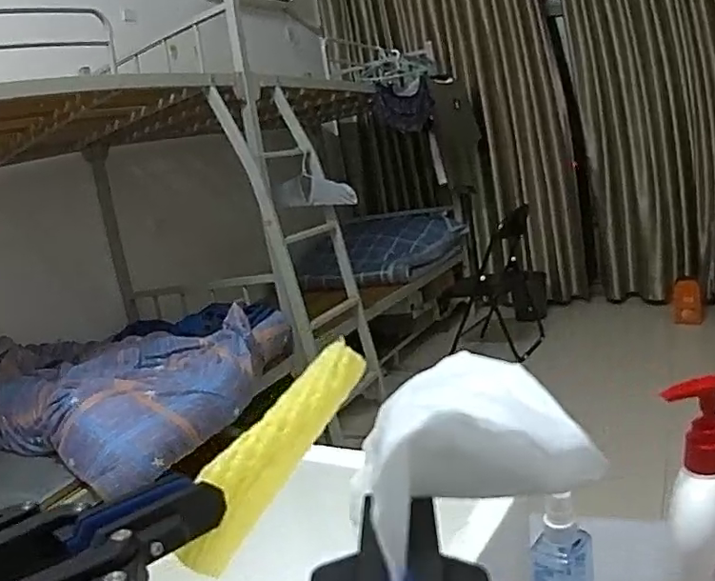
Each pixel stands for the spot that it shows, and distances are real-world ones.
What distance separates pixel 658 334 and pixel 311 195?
6.232ft

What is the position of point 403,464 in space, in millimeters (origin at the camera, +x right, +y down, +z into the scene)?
(9, 35, 115)

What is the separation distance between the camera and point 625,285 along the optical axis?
3.348 meters

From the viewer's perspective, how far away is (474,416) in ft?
0.383

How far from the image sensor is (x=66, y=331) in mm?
2243

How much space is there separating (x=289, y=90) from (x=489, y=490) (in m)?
2.322

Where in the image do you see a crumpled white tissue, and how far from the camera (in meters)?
(472,428), 0.116 meters

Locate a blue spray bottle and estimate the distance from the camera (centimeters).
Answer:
(563,570), 30.4 centimeters

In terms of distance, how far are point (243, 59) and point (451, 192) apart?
6.576ft

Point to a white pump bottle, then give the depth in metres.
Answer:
[701, 551], 0.239 metres

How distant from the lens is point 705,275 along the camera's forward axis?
297.7 cm

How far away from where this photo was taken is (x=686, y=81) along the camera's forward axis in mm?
2860

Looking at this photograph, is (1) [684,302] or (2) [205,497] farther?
(1) [684,302]

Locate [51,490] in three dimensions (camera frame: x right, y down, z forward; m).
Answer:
(-0.766, 0.467, 1.242)

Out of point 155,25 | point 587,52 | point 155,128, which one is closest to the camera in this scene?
point 155,128

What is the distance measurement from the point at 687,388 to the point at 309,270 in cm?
312.4

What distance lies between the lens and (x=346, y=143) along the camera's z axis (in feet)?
13.280

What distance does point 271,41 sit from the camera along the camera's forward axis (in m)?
3.540

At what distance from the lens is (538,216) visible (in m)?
3.528

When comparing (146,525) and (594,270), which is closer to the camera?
(146,525)

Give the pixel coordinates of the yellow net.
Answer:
(282,456)
